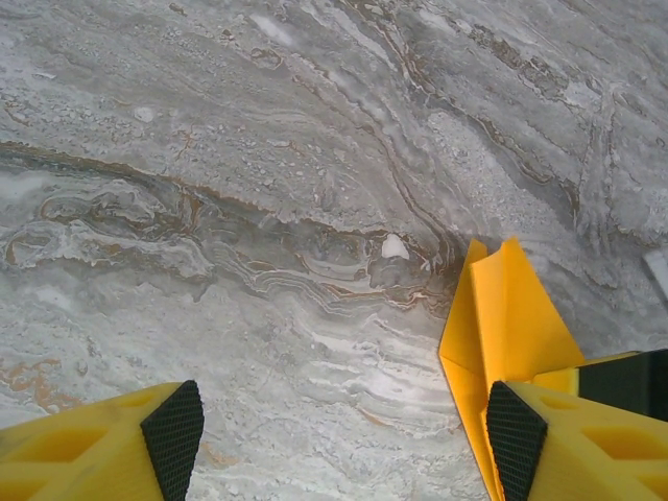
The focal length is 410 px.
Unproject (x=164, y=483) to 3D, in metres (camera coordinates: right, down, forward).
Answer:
(-0.032, 0.043, 0.075)

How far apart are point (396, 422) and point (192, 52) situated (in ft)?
0.892

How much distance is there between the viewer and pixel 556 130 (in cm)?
38.7

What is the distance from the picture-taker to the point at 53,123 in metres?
0.225

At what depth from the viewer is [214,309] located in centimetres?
23.3

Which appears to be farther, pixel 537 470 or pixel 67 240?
pixel 67 240

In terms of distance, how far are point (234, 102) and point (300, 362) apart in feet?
0.565

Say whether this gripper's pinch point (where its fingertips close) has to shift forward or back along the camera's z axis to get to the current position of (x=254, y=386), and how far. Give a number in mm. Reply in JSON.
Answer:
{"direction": "forward", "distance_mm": 137}

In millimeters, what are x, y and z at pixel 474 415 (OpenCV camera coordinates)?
(91, 111, 274)

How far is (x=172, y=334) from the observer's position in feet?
0.726

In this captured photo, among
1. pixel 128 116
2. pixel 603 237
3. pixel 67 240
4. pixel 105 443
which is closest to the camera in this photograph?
pixel 105 443

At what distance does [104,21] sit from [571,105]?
40.8 centimetres

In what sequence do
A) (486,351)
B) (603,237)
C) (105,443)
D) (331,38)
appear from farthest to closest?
(603,237), (331,38), (486,351), (105,443)

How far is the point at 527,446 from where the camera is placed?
0.246ft

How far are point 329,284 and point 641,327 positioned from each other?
0.299 metres

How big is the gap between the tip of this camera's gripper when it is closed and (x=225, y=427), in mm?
154

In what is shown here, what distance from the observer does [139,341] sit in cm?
21.4

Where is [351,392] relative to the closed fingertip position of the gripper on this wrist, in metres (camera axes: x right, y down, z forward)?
(0.006, 0.052, 0.157)

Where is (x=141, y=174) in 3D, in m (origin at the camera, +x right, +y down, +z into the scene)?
(-0.114, -0.044, 0.235)

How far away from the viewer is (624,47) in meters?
0.472

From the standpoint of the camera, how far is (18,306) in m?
0.198

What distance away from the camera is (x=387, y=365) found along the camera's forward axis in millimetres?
263

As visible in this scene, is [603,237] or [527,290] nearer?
[527,290]

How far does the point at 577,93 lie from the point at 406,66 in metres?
0.206

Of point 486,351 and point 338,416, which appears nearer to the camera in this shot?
point 338,416

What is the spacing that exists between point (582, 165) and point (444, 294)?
217mm

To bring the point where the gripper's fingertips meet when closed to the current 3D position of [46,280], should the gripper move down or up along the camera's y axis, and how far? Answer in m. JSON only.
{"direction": "up", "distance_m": 0.020}
